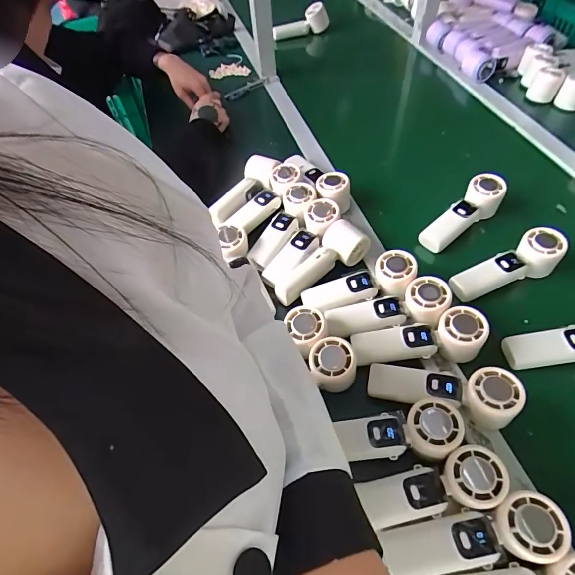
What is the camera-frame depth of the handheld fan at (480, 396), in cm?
46.1
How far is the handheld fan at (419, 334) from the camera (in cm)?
50.0
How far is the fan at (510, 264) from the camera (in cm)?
56.0
